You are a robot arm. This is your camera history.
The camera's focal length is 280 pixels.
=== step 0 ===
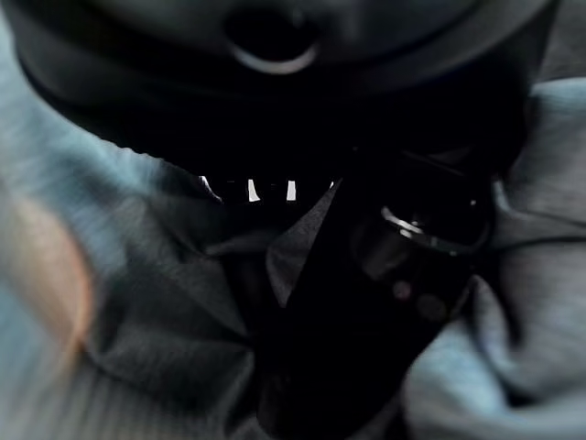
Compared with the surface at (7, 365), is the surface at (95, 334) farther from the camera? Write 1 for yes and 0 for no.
0
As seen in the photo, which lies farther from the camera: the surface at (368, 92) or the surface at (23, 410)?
The surface at (23, 410)
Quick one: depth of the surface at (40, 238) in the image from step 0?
4.0 inches
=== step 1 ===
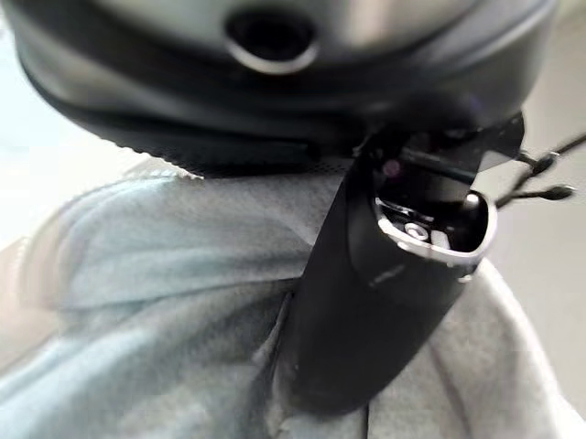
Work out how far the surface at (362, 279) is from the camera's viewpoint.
2.5 inches
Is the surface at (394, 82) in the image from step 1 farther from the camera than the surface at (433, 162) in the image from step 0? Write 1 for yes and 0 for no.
0
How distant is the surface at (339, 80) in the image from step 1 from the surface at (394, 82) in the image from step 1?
0.4 inches
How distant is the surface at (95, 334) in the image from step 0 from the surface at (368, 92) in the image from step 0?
3.2 inches
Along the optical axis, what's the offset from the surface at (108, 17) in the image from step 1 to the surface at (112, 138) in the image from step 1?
1.3 inches
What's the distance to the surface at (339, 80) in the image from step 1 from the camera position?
2.0 inches
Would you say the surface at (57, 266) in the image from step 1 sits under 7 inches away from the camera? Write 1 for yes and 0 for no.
1
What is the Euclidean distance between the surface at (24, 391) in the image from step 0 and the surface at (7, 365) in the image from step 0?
0.5 inches
